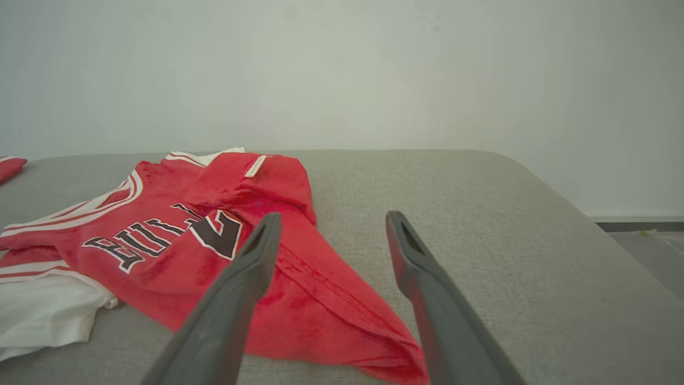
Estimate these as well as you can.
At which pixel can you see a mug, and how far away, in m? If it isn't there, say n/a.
n/a
